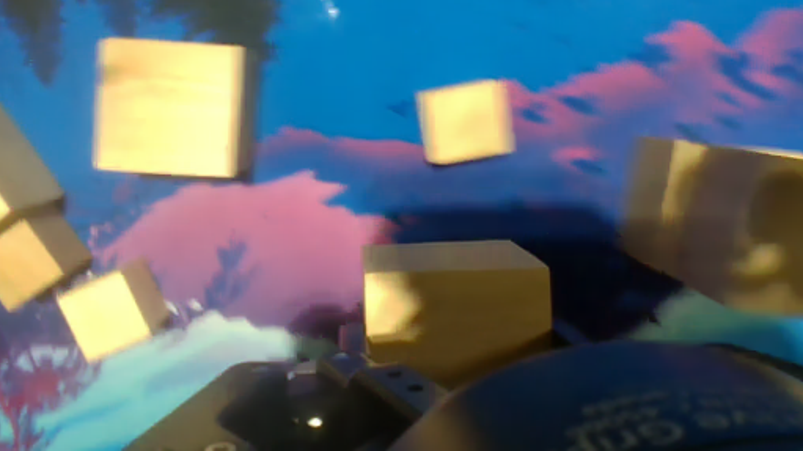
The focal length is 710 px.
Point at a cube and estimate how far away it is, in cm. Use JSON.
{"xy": [176, 87], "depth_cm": 26.1}
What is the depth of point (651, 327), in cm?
31.6
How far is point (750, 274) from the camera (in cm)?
21.6
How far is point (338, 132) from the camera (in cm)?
30.9
